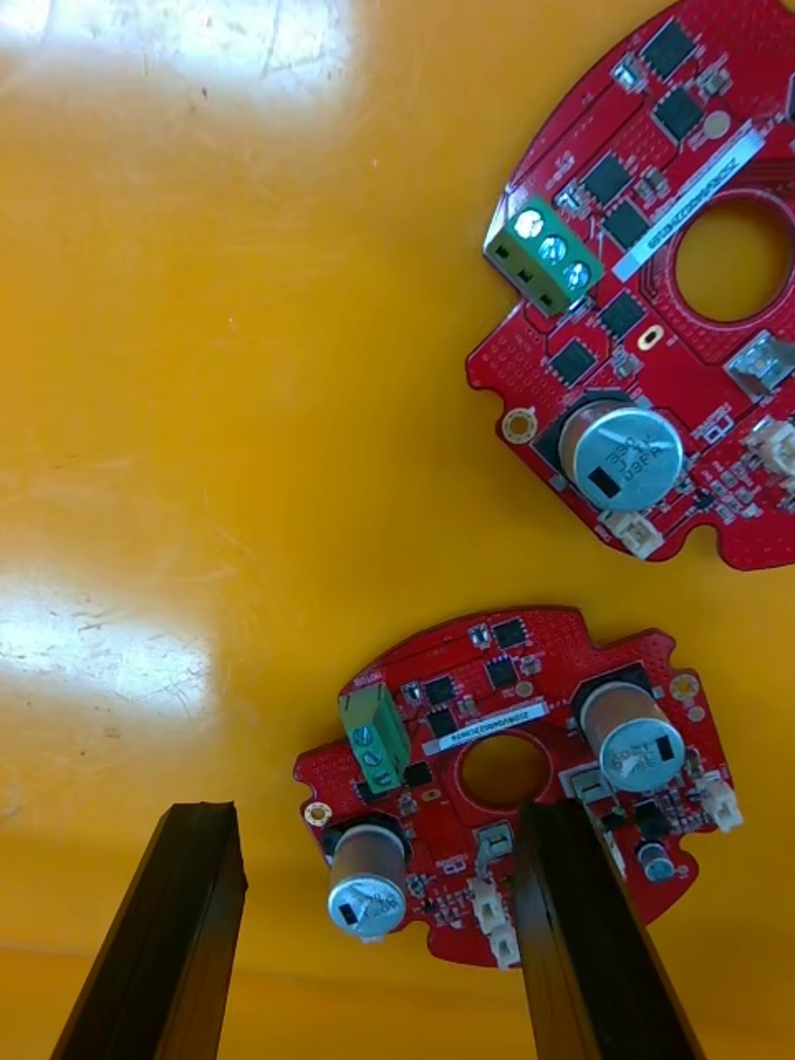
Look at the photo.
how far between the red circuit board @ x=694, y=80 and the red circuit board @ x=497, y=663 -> ~10.6 centimetres
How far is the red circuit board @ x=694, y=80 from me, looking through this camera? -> The camera is 9.7 centimetres from the red circuit board @ x=694, y=80.
